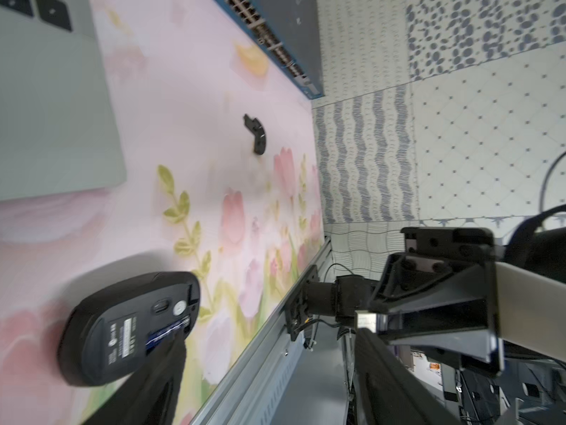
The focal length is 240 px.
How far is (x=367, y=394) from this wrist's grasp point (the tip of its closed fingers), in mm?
38

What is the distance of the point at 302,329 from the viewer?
47.2cm

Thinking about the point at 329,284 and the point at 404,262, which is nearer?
the point at 404,262

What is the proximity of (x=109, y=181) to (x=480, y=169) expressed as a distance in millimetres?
796

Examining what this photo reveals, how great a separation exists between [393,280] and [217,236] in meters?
0.188

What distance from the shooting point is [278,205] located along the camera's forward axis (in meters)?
0.445

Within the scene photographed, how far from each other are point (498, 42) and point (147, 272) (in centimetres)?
85.3

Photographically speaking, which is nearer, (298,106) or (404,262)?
(404,262)

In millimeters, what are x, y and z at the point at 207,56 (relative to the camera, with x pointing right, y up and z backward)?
(-92, 175, -277)

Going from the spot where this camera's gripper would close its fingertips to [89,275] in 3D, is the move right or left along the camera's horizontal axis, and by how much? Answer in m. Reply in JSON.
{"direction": "left", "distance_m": 0.126}

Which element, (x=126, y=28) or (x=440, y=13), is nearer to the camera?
(x=126, y=28)

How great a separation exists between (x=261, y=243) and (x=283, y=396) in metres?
0.250

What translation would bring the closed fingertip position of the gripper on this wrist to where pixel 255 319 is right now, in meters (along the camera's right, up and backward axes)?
(-0.036, -0.097, -0.253)

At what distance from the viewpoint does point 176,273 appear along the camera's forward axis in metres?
0.185

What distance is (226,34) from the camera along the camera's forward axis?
0.318 m

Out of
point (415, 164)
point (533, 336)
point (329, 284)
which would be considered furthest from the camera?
point (415, 164)

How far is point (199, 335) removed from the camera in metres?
0.246

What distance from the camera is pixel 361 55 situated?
0.704 meters

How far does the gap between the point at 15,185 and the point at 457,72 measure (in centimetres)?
83.9

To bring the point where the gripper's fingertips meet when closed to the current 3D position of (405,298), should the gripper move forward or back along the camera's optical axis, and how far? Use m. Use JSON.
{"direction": "forward", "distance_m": 0.065}

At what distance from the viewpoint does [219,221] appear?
284mm

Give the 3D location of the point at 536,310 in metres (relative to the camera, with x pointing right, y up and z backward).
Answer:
(0.154, -0.056, -0.155)

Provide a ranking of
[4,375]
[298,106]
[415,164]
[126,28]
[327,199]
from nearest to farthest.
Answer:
1. [4,375]
2. [126,28]
3. [298,106]
4. [415,164]
5. [327,199]

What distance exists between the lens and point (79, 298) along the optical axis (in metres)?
0.149

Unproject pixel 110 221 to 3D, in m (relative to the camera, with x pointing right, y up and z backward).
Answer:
(-0.128, -0.006, -0.169)

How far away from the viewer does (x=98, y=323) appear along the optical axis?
0.134 m

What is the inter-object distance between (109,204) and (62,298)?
0.204ft
